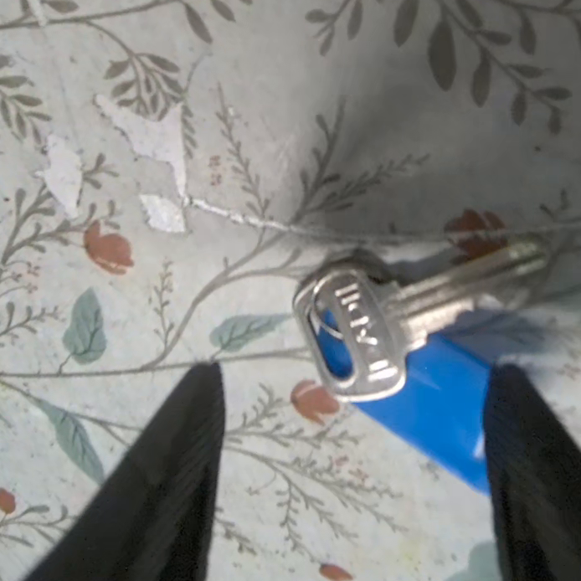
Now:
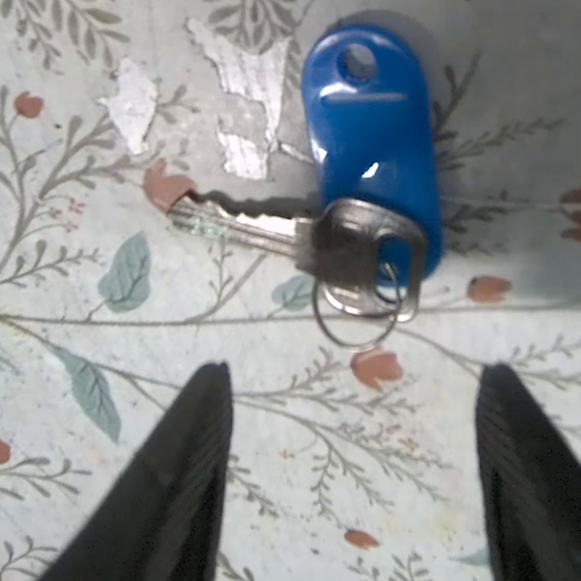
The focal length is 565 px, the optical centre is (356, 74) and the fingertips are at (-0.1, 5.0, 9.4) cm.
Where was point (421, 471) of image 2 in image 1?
[376, 502]
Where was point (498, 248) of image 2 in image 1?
[398, 279]
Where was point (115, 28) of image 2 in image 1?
[38, 109]
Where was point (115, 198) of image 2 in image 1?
[63, 259]
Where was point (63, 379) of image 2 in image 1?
[48, 429]
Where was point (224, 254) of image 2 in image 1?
[162, 302]
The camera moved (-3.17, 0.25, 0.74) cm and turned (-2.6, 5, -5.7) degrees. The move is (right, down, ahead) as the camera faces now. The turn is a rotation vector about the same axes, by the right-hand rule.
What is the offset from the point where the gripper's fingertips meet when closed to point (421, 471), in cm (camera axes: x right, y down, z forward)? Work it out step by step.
Same point in image 1: (376, 502)
Lens distortion: small
With the camera's turn undone = (376, 502) rotated by (2.6, -5, 5.7) degrees = (287, 462)
Shift in x = 287 - 421 = -134 px
Pixels from centre = 287 - 356 = -69 px
Depth = (focal length * move right - pixels from centre * move ahead) / shift = (565 * (-3.17) - (-69) * 0.74) / (-134) = (-1791.05 - (-51.06)) / (-134) = -1739.99 / (-134) = 13.0 cm
Right of the camera ≈ 1.5 cm
Down from the camera ≈ 8.6 cm
From the fingertips = (right, down, depth) - fingertips = (1.5, 8.6, 13.0) - (-0.1, 5.0, 9.4) = (1.6, 3.6, 3.6) cm
If I closed now, would that point be between the fingertips? no
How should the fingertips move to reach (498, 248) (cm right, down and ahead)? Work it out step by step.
Same point in image 1: (398, 279)
Lens distortion: small
With the camera's turn undone = (398, 279) rotated by (2.6, -5, 5.7) degrees = (329, 251)
Shift in x = 329 - 498 = -169 px
Pixels from centre = 329 - 356 = -27 px
Depth = (focal length * move right - pixels from centre * move ahead) / shift = (565 * (-3.17) - (-27) * 0.74) / (-169) = (-1791.05 - (-19.98)) / (-169) = -1771.07 / (-169) = 10.5 cm
Right of the camera ≈ 2.7 cm
Down from the camera ≈ 3.0 cm
From the fingertips = (right, down, depth) - fingertips = (2.7, 3.0, 10.5) - (-0.1, 5.0, 9.4) = (2.8, -2.0, 1.1) cm
If I closed now, would that point be between the fingertips? no
